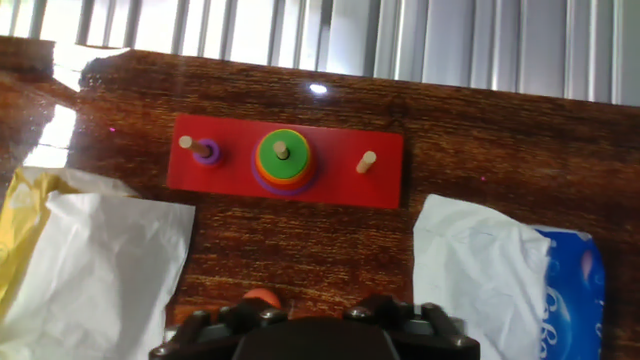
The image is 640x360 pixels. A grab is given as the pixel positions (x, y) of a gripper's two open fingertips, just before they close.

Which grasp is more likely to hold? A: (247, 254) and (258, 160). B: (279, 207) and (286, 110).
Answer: B

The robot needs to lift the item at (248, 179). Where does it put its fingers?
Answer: [[244, 204], [311, 115]]

